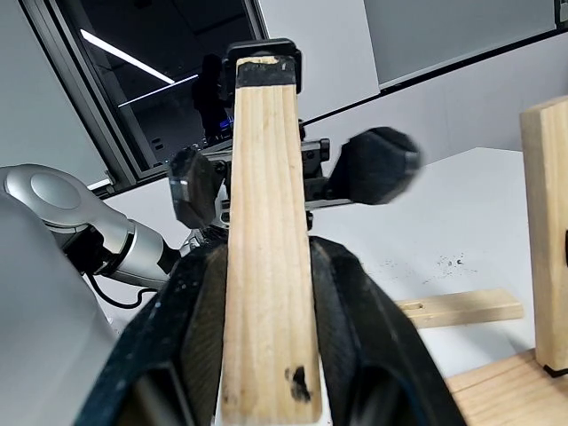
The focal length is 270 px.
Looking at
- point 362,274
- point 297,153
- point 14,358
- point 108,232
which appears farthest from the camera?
point 108,232

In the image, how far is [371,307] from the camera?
0.061 m

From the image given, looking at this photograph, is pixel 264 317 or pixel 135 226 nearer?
pixel 264 317

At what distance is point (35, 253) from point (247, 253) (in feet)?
0.757

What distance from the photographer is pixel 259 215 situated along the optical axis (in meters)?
0.097

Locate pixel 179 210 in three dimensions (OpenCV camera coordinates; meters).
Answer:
(-0.049, -0.008, 0.132)

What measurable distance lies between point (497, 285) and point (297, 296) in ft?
1.234

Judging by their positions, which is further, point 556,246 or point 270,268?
point 556,246

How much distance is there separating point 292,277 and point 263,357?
2.5cm

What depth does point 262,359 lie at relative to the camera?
0.251 feet

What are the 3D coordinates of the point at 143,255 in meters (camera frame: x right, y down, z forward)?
(-0.171, 0.034, 0.336)

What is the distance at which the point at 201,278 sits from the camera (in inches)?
2.66

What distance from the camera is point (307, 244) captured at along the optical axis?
0.301 feet

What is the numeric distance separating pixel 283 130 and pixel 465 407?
26.3cm

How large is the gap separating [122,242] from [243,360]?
0.997ft

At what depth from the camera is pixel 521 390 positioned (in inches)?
8.57

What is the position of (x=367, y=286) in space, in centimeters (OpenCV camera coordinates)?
(2.1, 1.4, 6.6)

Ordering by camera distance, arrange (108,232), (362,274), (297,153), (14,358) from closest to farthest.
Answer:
(362,274) < (297,153) < (14,358) < (108,232)

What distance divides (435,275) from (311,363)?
1.270 ft

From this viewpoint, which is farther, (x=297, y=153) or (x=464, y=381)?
(x=464, y=381)

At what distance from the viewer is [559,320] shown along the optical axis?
0.205 meters

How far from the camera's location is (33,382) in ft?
0.622

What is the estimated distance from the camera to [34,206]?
9.87 inches
